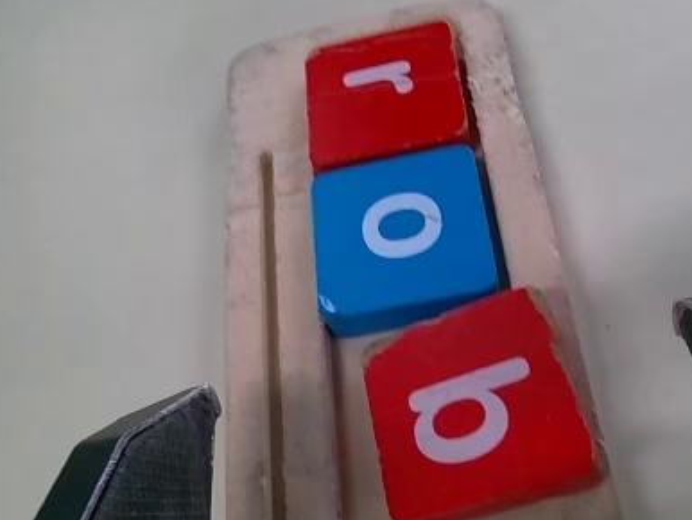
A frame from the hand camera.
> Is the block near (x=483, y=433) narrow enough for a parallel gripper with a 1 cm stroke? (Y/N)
N
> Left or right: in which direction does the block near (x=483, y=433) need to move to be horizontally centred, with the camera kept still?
left
